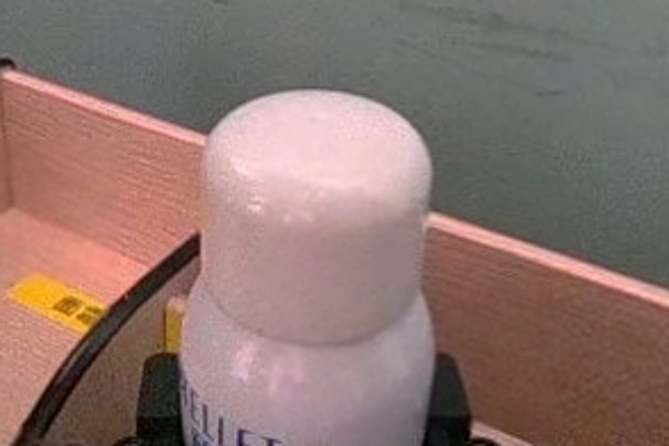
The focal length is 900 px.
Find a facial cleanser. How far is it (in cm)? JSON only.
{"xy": [310, 308], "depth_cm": 12.3}
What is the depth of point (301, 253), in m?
0.119
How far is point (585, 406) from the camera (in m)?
0.224
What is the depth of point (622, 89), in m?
0.272
